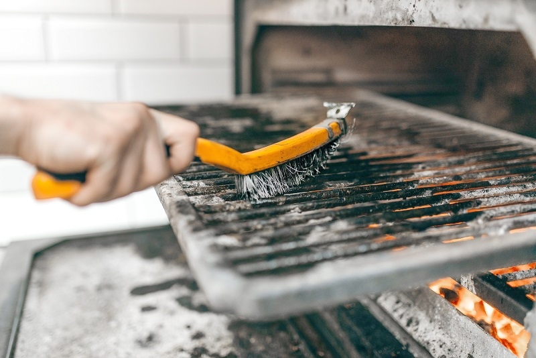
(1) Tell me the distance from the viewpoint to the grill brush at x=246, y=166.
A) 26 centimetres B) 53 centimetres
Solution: B) 53 centimetres
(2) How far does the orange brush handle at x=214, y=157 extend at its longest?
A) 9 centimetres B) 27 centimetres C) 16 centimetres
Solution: B) 27 centimetres
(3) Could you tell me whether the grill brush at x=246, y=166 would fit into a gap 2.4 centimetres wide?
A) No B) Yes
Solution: A) No
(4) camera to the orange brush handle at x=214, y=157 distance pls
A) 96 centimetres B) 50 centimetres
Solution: B) 50 centimetres
